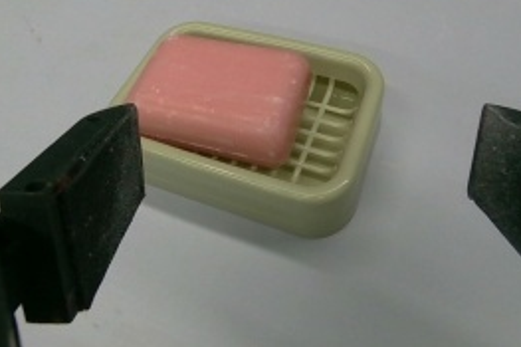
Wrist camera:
i want the pink soap bar at pixel column 220, row 90 where the pale green slotted soap dish at pixel column 298, row 197 is. how far left/right, up/down and forward/back in camera terms?
right 3.3 cm / down 4.3 cm / back 1.9 cm
Is the pink soap bar less than 10 cm in width? Return a boolean.
true
